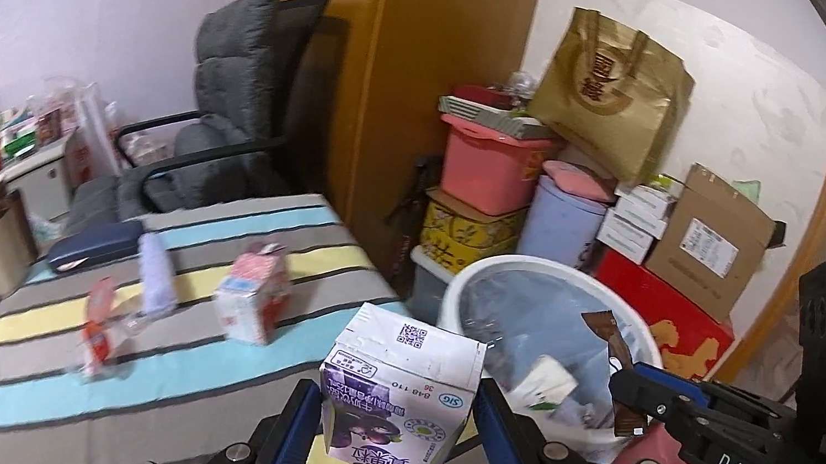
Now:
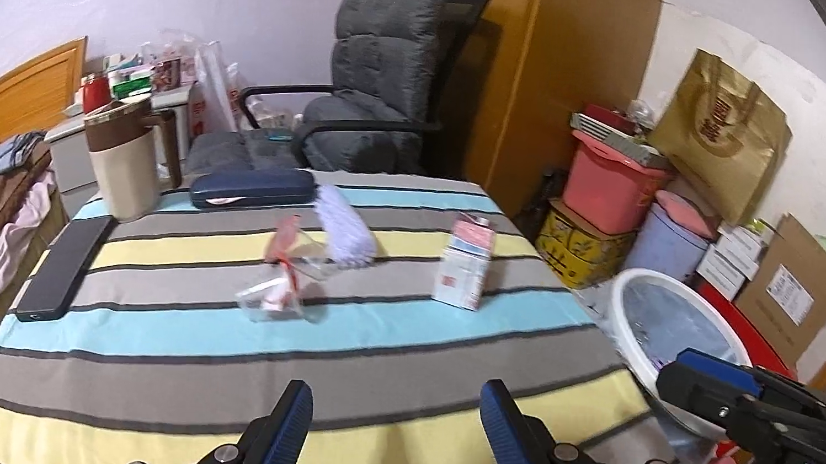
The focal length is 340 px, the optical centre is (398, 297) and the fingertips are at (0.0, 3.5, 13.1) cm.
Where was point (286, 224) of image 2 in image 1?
[98, 288]
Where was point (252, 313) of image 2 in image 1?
[80, 376]
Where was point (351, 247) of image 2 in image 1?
[155, 299]
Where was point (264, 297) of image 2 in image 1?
[84, 361]
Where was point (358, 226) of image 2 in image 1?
[161, 275]
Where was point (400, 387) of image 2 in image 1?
[186, 434]
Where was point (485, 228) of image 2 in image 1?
[267, 257]
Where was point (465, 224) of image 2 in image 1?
[247, 257]
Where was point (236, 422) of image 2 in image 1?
out of view
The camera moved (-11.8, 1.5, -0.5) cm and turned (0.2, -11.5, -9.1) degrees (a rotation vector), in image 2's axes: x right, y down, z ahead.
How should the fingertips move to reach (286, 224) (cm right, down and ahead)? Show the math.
Same point in image 1: (98, 288)
Lens distortion: too large to triangulate
Depth by eye: about 26.0 cm
Right of the camera: about -9.1 cm
Down from the camera: about -5.9 cm
From the fingertips = (right, down, depth) - fingertips = (-9.1, -5.9, 26.0) - (0.0, 3.5, 13.1) = (-9.1, -9.4, 12.9) cm
Between the fingers? no
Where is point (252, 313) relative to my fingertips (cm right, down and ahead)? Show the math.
Same point in image 1: (80, 376)
Lens distortion: too large to triangulate
Depth by eye: about 23.3 cm
Right of the camera: about -10.7 cm
Down from the camera: about 1.2 cm
From the fingertips = (right, down, depth) - fingertips = (-10.7, 1.2, 23.3) - (0.0, 3.5, 13.1) = (-10.7, -2.3, 10.2) cm
Between the fingers? no
